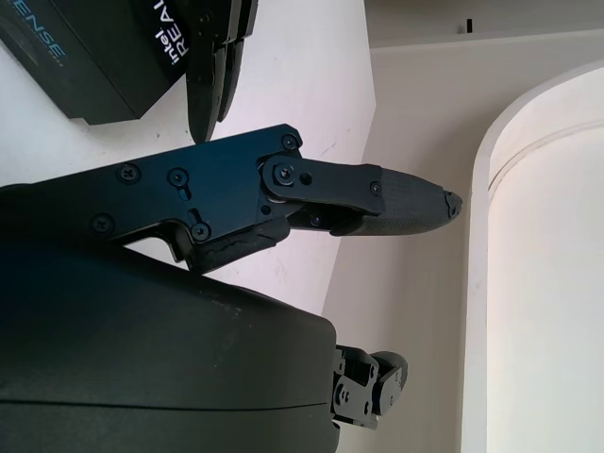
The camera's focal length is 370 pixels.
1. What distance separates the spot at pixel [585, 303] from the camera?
22.3 inches.
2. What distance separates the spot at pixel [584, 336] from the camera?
21.6 inches.
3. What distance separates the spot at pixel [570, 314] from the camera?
22.3 inches.
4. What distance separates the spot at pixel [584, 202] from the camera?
25.0 inches.
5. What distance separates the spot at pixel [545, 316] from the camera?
22.5 inches.
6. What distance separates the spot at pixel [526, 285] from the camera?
23.5 inches.
